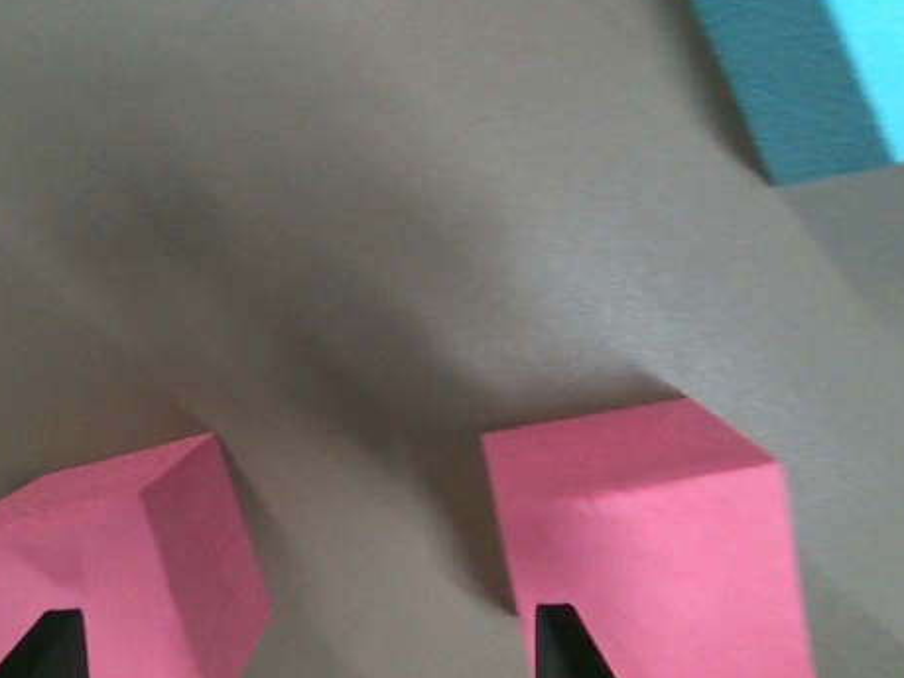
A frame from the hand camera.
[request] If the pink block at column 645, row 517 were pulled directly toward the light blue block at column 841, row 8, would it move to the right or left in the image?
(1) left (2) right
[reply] 2
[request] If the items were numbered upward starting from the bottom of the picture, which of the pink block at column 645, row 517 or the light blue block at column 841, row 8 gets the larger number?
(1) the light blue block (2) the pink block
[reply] 1
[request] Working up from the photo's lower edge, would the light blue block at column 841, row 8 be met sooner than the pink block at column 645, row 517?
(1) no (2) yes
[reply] 1
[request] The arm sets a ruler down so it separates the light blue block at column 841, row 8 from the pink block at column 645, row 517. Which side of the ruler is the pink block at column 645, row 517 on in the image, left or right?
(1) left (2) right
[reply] 1
